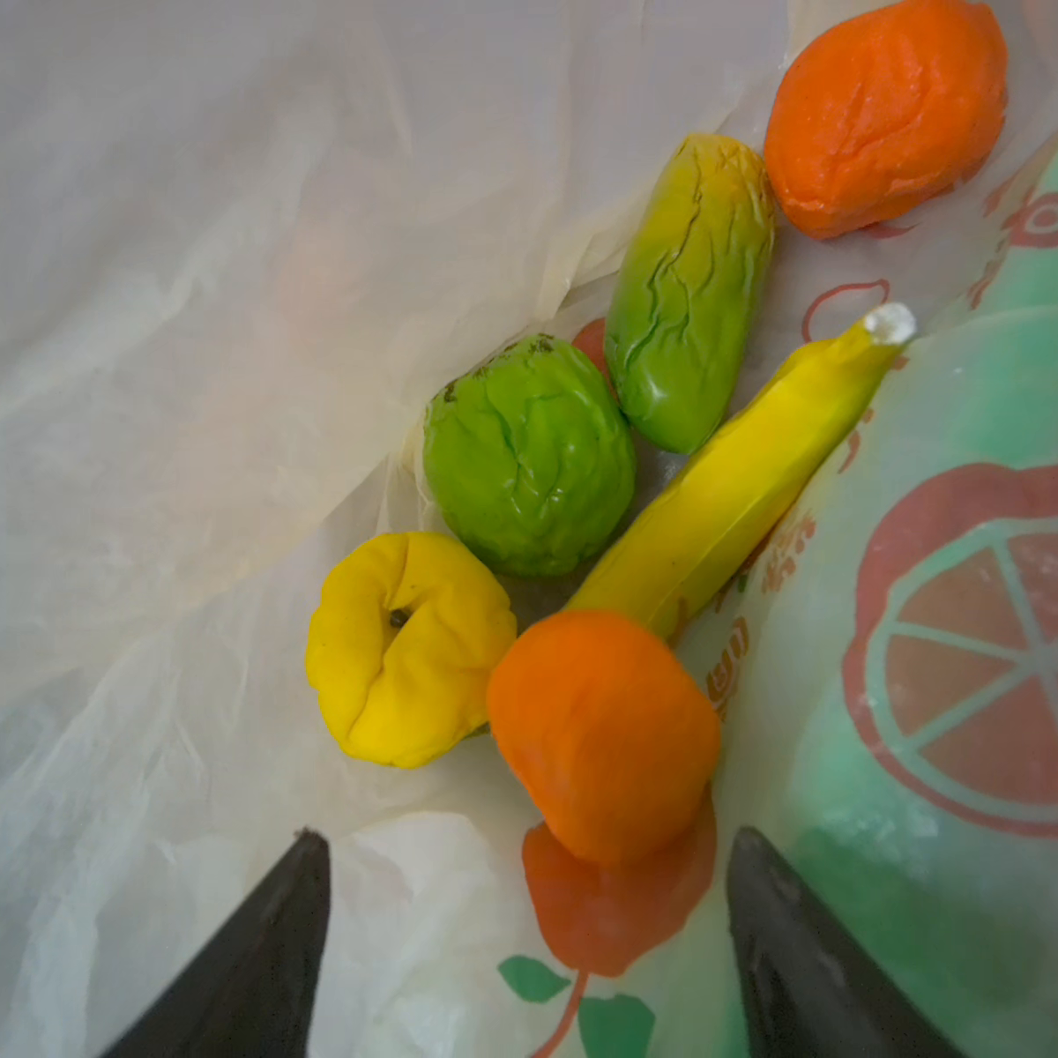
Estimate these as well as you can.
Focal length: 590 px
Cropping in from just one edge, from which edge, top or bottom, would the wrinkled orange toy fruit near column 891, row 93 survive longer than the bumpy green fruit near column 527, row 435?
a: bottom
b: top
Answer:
a
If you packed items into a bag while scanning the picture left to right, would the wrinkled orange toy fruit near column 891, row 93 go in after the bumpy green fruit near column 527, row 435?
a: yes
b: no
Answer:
a
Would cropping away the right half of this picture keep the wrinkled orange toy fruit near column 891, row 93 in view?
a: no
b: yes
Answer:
a
